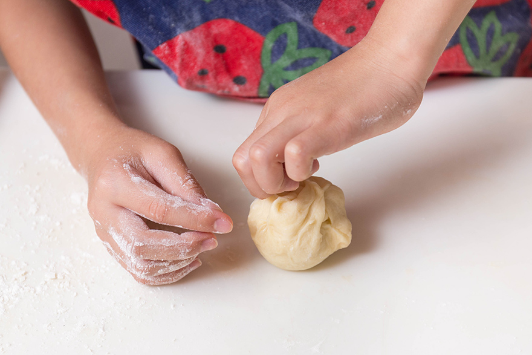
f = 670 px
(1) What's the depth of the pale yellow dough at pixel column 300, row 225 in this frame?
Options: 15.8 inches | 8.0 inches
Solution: 15.8 inches
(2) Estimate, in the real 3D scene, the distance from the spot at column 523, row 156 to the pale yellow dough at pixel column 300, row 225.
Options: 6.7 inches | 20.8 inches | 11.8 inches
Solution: 6.7 inches
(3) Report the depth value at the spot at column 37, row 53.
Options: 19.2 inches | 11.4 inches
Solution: 19.2 inches
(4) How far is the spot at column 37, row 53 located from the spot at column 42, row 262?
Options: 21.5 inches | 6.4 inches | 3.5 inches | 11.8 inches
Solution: 6.4 inches
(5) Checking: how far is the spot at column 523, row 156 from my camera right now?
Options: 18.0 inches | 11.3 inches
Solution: 18.0 inches
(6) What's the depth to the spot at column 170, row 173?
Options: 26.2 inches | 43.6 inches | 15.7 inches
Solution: 15.7 inches
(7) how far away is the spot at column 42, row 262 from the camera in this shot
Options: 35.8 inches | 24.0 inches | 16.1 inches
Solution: 16.1 inches
